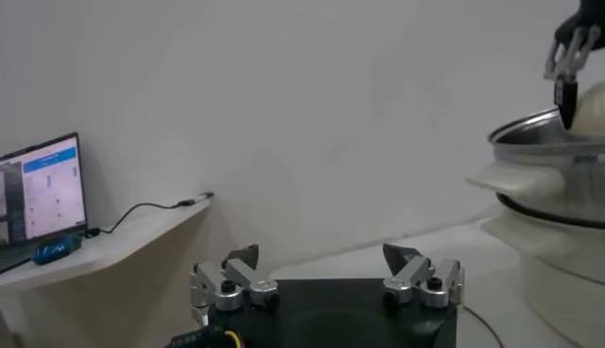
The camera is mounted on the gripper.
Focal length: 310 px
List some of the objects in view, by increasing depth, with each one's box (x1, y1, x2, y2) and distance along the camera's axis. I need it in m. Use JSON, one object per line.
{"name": "white electric steamer pot", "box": [467, 110, 605, 347], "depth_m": 0.266}
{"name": "black cable", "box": [496, 194, 605, 229], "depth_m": 0.340}
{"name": "blue computer mouse", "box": [32, 235, 81, 265], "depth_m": 0.502}
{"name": "laptop", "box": [0, 133, 88, 272], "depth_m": 0.744}

